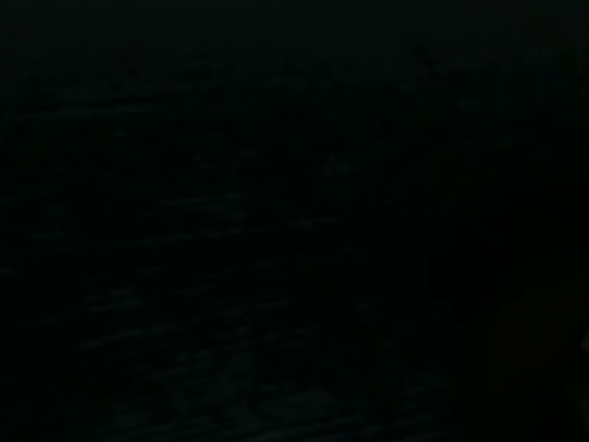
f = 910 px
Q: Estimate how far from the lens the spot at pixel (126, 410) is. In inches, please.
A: 9.9 inches
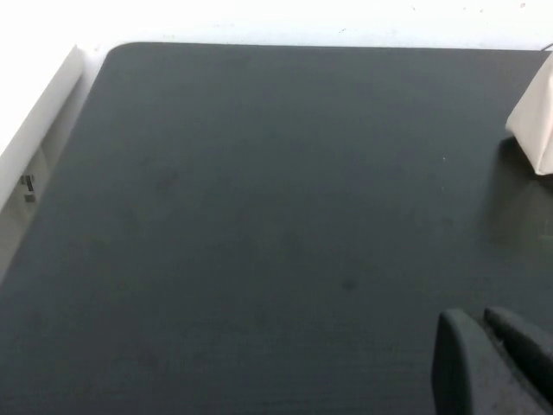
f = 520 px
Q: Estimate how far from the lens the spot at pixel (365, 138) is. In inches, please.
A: 16.2 inches
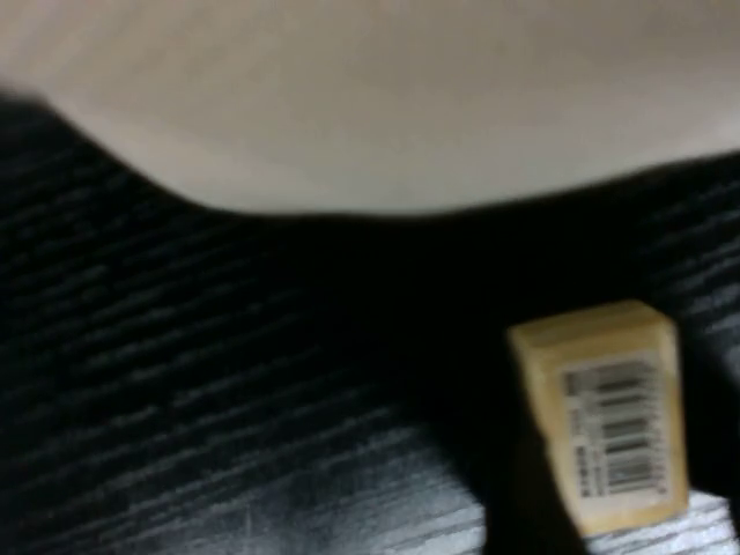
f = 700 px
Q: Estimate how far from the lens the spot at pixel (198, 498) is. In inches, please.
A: 4.9 inches
